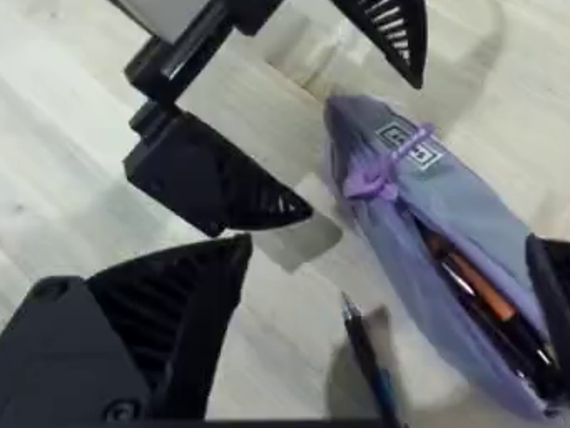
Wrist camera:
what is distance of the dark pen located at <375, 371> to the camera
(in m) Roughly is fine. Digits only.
0.38
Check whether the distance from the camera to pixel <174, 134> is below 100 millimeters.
nope
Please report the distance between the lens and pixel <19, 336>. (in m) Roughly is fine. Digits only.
0.14
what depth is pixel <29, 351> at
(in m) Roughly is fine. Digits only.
0.13
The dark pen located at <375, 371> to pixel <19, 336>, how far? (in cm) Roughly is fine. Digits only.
27
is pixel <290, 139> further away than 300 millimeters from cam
yep
